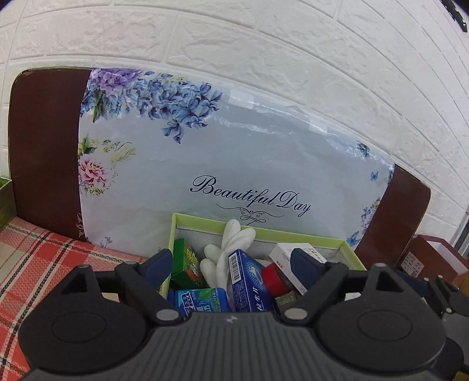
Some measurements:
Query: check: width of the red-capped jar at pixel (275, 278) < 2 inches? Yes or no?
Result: yes
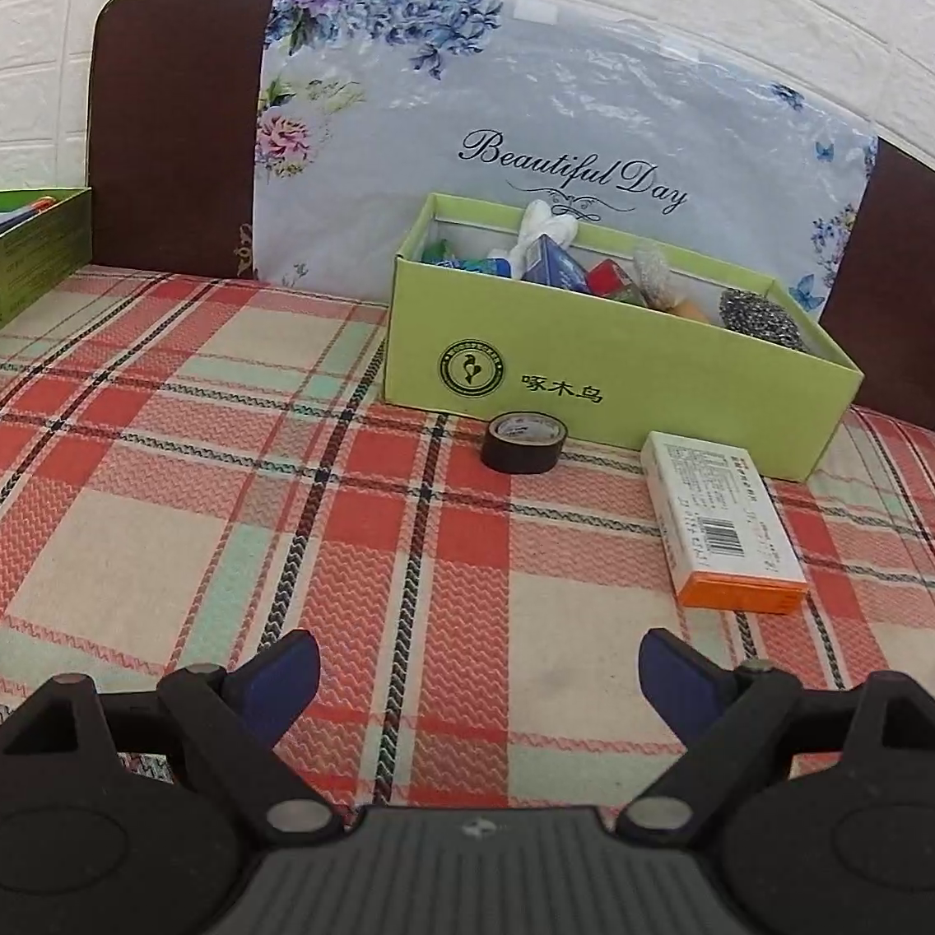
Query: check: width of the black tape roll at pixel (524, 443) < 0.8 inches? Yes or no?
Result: no
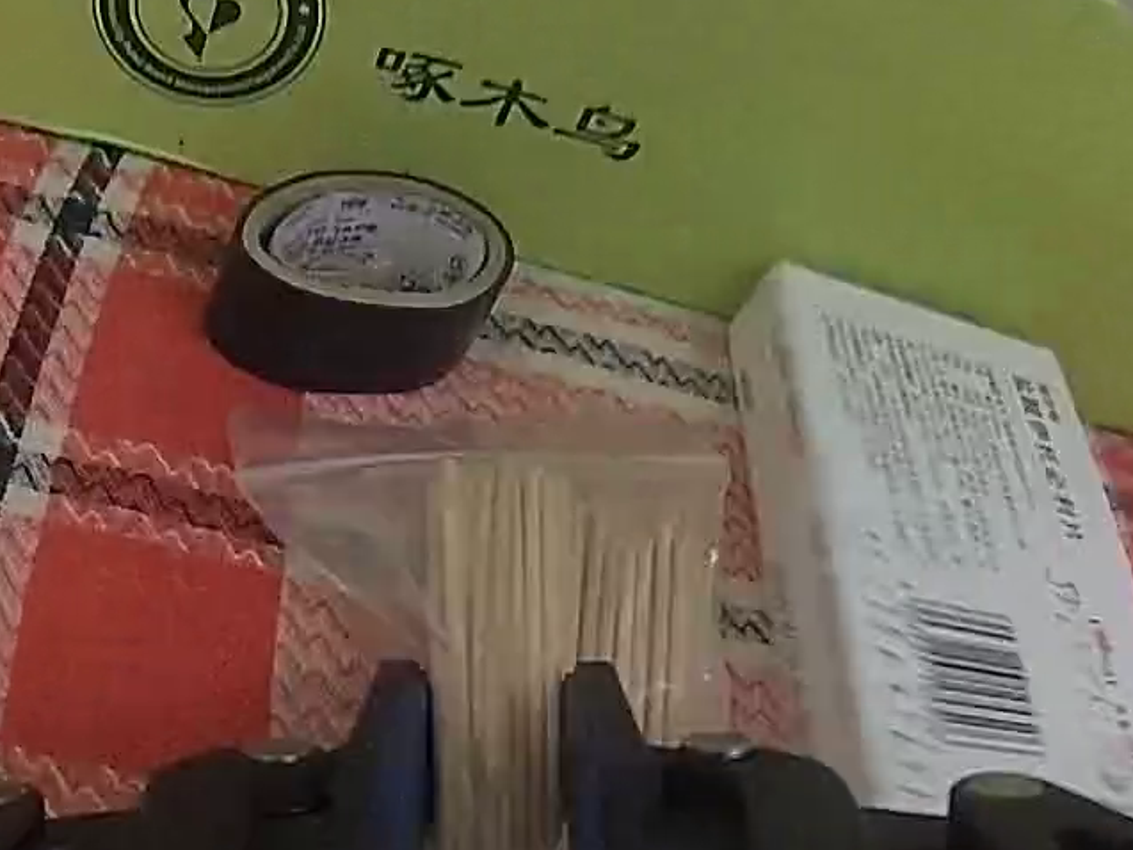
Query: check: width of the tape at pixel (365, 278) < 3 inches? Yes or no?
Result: yes
